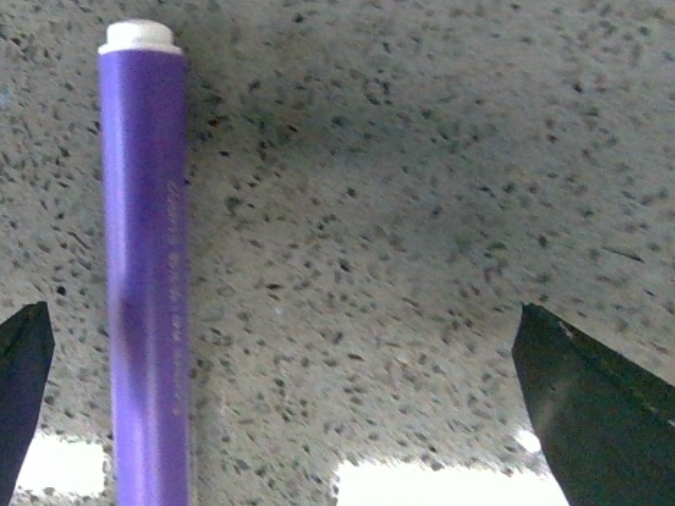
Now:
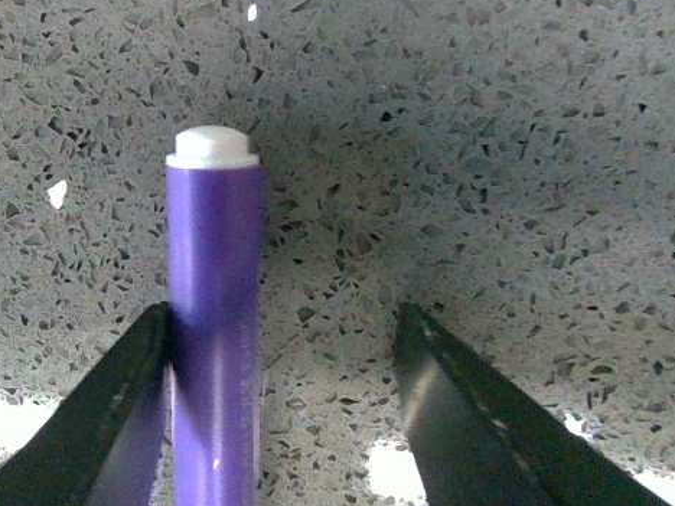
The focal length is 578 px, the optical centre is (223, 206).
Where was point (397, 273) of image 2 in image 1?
[315, 162]
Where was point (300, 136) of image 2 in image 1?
[223, 37]
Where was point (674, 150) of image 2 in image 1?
[545, 45]
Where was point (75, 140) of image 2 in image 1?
[19, 45]
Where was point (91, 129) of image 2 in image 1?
[34, 34]
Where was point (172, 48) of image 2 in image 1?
out of view
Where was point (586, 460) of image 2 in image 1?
on the gripper
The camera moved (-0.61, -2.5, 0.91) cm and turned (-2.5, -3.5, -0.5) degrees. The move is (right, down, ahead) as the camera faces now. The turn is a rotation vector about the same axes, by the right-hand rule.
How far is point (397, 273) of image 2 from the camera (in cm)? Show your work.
Match in image 1: (315, 162)
Lens distortion: small
Without the rotation = (315, 162) rotated by (2.5, 3.5, 0.5) degrees = (353, 137)
Disparity in y = 137 - 273 = -136 px
Pixels from centre = 137 - 206 = -69 px
Depth = (focal length × move down - pixels from centre × move ahead) / disparity = (578 × (-2.5) - (-69) × 0.91) / (-136) = (-1445 - (-62.79)) / (-136) = -1382.21 / (-136) = 10.2 cm
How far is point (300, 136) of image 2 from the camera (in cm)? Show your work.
Match in image 1: (223, 37)
Lens distortion: small
Without the rotation = (223, 37) rotated by (2.5, 3.5, 0.5) degrees = (260, 9)
Disparity in y = 9 - 136 = -127 px
Pixels from centre = 9 - 206 = -197 px
Depth = (focal length × move down - pixels from centre × move ahead) / disparity = (578 × (-2.5) - (-197) × 0.91) / (-127) = (-1445 - (-179.27)) / (-127) = -1265.73 / (-127) = 10.0 cm
